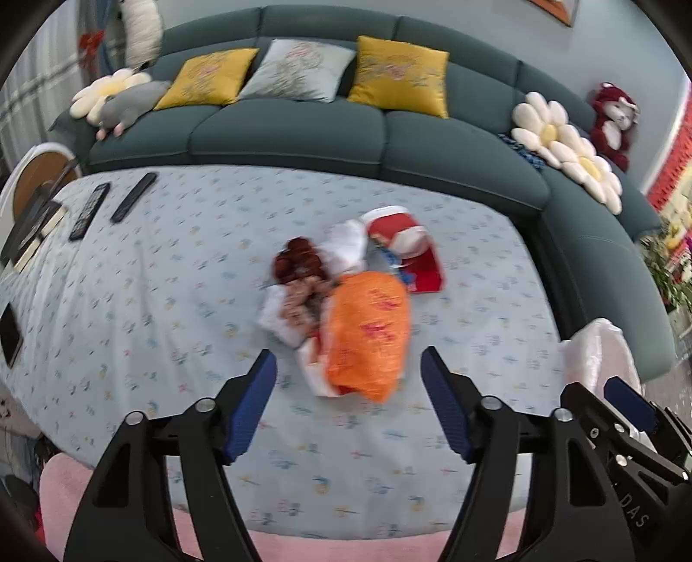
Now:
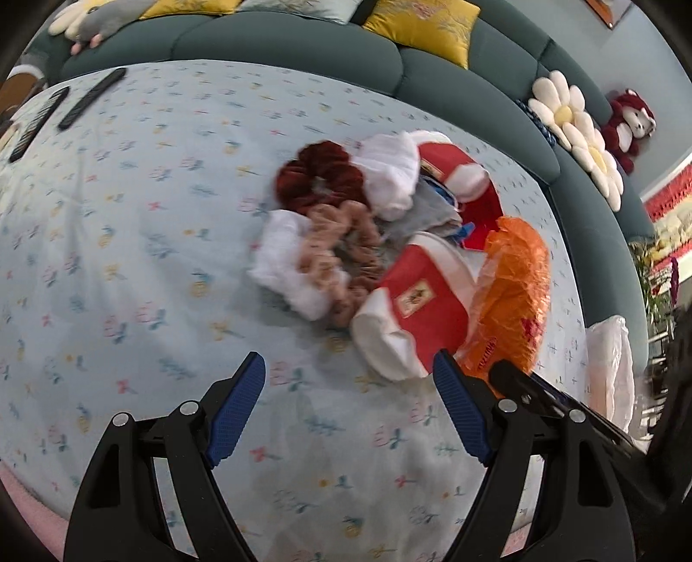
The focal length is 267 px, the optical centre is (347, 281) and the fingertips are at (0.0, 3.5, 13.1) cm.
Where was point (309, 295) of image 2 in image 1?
[288, 331]
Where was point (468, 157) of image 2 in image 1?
[413, 220]
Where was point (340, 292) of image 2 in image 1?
[306, 329]
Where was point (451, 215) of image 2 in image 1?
[389, 271]
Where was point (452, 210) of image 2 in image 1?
[390, 268]
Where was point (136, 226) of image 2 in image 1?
[189, 298]
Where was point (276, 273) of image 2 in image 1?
[270, 320]
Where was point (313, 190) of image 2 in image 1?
[295, 270]
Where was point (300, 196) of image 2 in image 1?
[287, 275]
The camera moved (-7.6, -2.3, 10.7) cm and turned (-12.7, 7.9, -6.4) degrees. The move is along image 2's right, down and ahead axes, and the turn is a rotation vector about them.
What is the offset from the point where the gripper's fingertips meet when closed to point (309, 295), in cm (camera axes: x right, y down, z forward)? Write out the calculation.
Match in image 1: (288, 331)
Lens distortion: small
Corrected for the turn = (288, 331) rotated by (12.7, -7.9, 6.4) degrees = (247, 263)
Parallax in x = 247 - 309 = -62 px
Pixels from centre = 247 - 347 = -100 px
Depth = (focal length · move right - pixels from centre · move ahead) / parallax = (267 · (-7.6) - (-100) · 10.7) / (-62) = (-2029.2 - (-1070)) / (-62) = -959.2 / (-62) = 15.5 cm
Right of the camera = (x - centre x) · depth / focal length = (309 - 347) · 15.5 / 267 = -2.2 cm
Down from the camera = (y - centre y) · depth / focal length = (295 - 281) · 15.5 / 267 = 0.8 cm
Offset = (right, down, depth) - fingertips = (-2.2, 0.8, 15.5) - (0.0, 3.5, 13.1) = (-2.2, -2.7, 2.4) cm
Would closing now pinch that exact spot? no
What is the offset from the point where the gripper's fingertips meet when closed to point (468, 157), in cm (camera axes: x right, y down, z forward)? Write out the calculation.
Match in image 1: (413, 220)
Lens distortion: too large to triangulate
Depth by eye ≈ 25.1 cm
Right of the camera ≈ 13.4 cm
Down from the camera ≈ -13.7 cm
Offset = (right, down, depth) - fingertips = (13.4, -13.7, 25.1) - (0.0, 3.5, 13.1) = (13.4, -17.2, 12.0) cm
Would closing now pinch that exact spot? no
